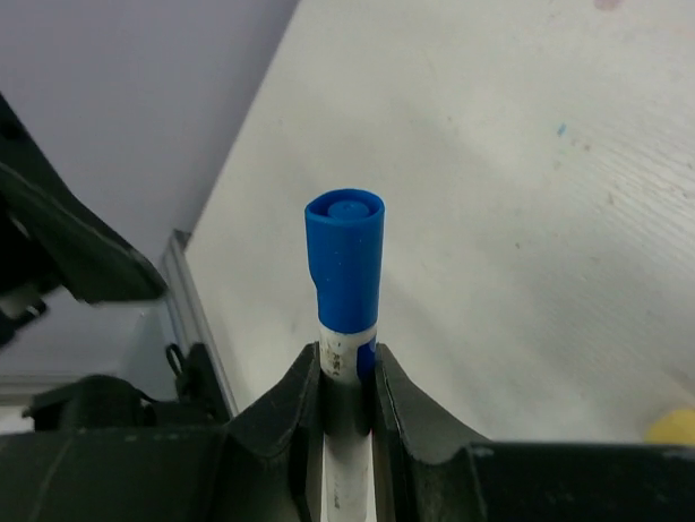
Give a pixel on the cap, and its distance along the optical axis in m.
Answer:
[343,257], 0.091 m

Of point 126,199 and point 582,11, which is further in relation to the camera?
point 126,199

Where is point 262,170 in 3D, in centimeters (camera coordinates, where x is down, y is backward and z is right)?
(-9.6, -47.8, -9.1)

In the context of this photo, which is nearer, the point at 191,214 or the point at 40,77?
the point at 40,77

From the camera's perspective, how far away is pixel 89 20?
442mm

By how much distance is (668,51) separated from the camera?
200 mm

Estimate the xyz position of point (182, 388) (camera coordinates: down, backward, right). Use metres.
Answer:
(0.143, -0.495, -0.184)

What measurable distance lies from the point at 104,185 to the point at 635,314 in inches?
22.17

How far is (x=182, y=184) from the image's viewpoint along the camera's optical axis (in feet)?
1.932

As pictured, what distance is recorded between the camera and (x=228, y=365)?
0.463 metres

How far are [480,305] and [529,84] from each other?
12.8cm

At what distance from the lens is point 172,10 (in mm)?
466

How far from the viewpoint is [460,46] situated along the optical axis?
0.294 meters

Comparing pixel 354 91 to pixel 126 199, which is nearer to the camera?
pixel 354 91

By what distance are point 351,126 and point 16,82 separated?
0.347 meters

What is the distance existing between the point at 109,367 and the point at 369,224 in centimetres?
77.6

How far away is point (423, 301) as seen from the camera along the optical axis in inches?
11.08

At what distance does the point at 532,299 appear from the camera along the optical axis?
0.228 m
